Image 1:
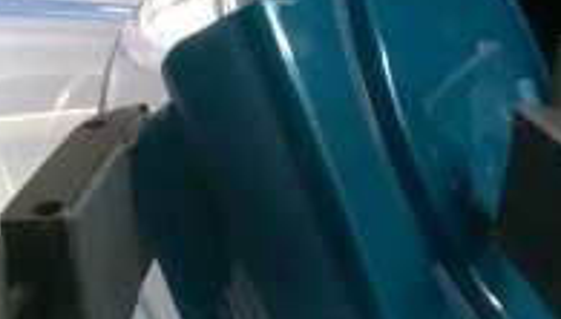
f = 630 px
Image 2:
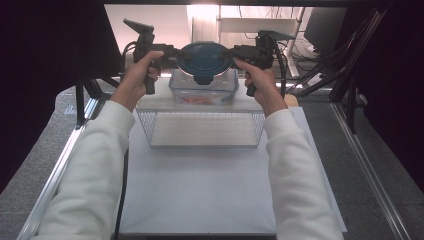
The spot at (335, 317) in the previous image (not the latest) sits 3.9 inches from the camera.
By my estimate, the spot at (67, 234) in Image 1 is 3.0 inches from the camera.
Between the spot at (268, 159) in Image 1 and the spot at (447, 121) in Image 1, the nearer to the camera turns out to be the spot at (268, 159) in Image 1.
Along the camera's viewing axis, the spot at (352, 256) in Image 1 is 3.8 inches out.
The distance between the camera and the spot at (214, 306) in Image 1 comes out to 4.4 inches.
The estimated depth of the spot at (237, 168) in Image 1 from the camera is 3.9 inches.
